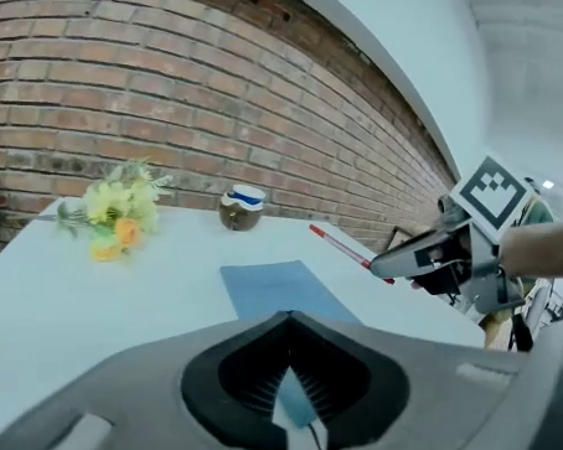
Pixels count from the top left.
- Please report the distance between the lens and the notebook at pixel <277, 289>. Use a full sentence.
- The estimated depth of the notebook at pixel <277, 289> from the camera is 26 cm.
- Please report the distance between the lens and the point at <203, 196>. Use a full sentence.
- The estimated depth of the point at <203, 196> from the camera is 55 cm.
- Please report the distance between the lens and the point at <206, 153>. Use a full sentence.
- The estimated depth of the point at <206, 153> from the camera is 50 cm.
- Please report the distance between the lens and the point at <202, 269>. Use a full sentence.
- The estimated depth of the point at <202, 269> from the camera is 26 cm.
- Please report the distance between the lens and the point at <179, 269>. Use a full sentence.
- The estimated depth of the point at <179, 269> from the camera is 24 cm.
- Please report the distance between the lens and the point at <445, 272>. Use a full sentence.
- The estimated depth of the point at <445, 272> from the camera is 18 cm.
